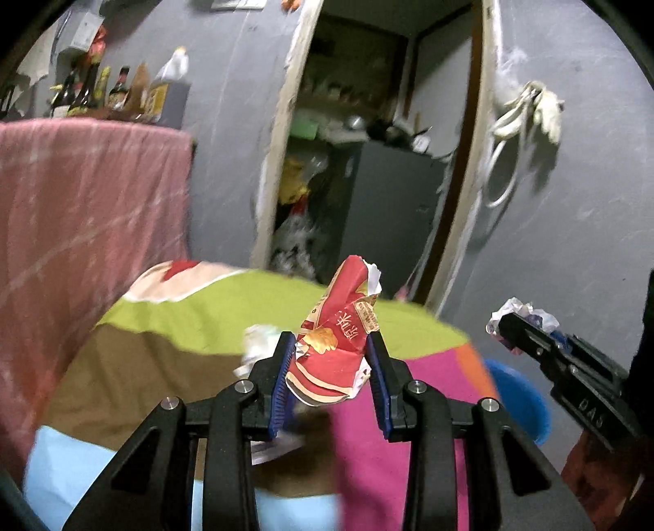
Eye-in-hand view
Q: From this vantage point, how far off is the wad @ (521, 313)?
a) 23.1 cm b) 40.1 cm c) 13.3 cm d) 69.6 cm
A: c
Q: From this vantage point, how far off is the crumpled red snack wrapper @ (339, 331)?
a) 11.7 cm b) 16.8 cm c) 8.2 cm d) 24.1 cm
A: a
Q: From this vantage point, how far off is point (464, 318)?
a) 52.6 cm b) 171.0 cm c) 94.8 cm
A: c
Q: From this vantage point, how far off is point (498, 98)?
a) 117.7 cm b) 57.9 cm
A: b
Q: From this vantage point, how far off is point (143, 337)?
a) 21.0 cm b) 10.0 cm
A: a
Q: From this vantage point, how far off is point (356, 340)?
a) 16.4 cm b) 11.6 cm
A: b
